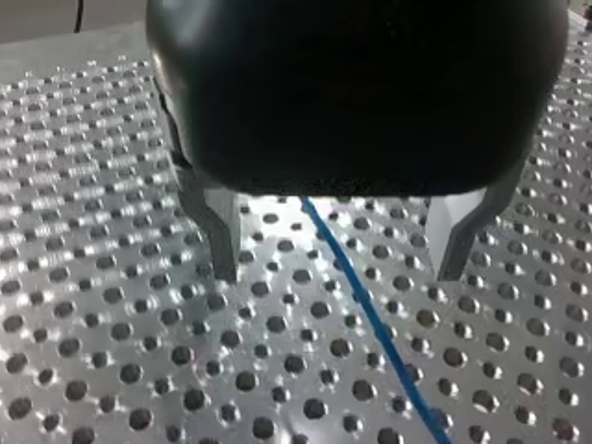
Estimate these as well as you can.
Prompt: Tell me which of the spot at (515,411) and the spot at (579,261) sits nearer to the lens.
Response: It's the spot at (515,411).

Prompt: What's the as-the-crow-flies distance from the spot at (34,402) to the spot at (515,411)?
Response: Around 17.7 cm.

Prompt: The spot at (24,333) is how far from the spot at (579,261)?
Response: I'd say 24.4 cm.

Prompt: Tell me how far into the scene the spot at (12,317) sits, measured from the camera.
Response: Maybe 23.3 cm.

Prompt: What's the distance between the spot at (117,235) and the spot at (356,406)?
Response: About 13.8 cm, straight-line.

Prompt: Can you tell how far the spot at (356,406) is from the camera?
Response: Around 20.6 cm.

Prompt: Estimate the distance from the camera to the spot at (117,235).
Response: 26.7 cm or so.

